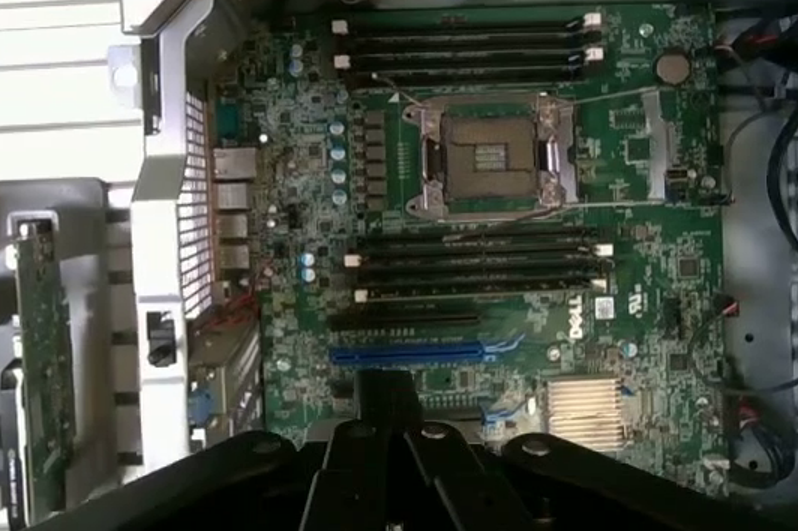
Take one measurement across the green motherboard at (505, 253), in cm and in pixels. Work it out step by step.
Real span ~ 28.4 cm
Edges: (251, 259), (721, 248)
Apparent span = sqrt((721 - 251)**2 + (259 - 248)**2) = 470 px
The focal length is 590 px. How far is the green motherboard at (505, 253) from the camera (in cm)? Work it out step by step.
Depth = focal length * real span / apparent span = 590 * 28.4 / 470 = 35.7 cm
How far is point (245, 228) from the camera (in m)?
0.341
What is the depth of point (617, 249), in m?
0.355
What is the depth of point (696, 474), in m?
0.358
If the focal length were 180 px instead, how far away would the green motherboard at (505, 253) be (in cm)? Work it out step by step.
Depth = focal length * real span / apparent span = 180 * 28.4 / 470 = 10.9 cm
